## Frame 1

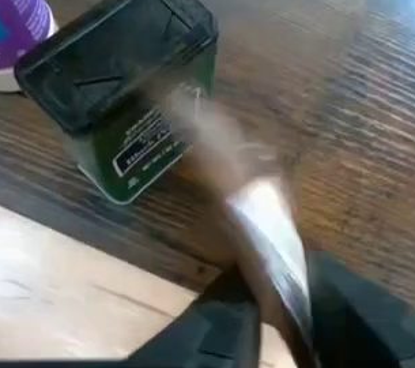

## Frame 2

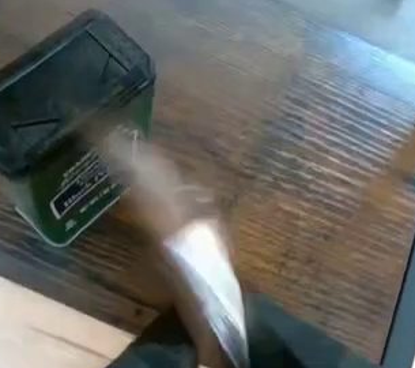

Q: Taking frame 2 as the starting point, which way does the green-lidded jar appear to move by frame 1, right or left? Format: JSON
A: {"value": "right"}
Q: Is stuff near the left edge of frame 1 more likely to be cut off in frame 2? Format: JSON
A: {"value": "yes"}
